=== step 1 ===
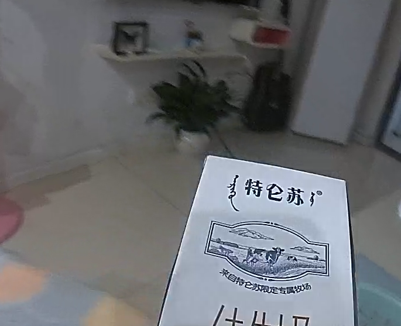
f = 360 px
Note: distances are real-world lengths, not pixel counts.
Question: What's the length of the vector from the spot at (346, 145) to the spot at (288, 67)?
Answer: 0.78 m

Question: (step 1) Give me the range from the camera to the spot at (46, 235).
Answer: 1.38 m

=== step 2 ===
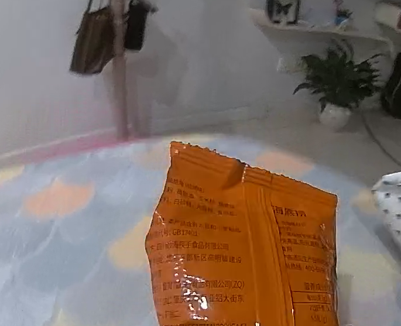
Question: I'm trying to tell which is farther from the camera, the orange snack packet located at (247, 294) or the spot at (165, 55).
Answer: the spot at (165, 55)

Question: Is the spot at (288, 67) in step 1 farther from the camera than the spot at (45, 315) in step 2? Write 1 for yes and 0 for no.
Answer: 1

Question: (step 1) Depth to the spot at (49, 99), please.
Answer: 1.62 m

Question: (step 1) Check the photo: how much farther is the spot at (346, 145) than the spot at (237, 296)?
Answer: 2.67 m

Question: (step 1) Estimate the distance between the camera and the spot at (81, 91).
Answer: 1.72 m

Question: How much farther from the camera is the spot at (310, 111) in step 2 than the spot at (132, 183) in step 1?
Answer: 0.35 m

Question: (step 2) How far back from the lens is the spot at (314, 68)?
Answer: 1.89 m

